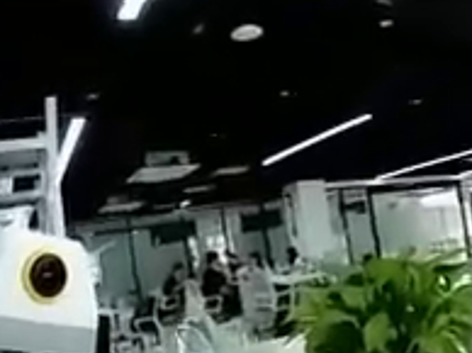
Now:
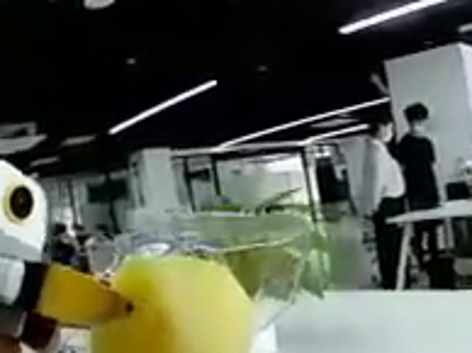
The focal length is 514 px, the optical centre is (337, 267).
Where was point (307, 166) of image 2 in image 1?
[463, 201]
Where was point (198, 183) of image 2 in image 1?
[353, 215]
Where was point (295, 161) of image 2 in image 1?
[450, 196]
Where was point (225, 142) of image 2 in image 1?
[380, 175]
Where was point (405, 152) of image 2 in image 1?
out of view
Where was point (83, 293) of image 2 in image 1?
moved
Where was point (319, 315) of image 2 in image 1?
out of view
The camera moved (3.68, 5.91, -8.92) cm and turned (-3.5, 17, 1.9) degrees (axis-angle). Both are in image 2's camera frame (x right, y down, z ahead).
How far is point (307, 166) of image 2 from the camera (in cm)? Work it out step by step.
In image 1: (463, 201)
Lens distortion: small
Without the rotation = (463, 201) rotated by (3.5, -17, -1.9) degrees = (306, 169)
Disparity in y = 169 − 166 = 3 px, too small to triangulate
Estimated depth ≈ 566.5 cm
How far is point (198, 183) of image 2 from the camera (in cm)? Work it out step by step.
In image 1: (353, 215)
Lens distortion: too large to triangulate
Estimated depth ≈ 569.4 cm
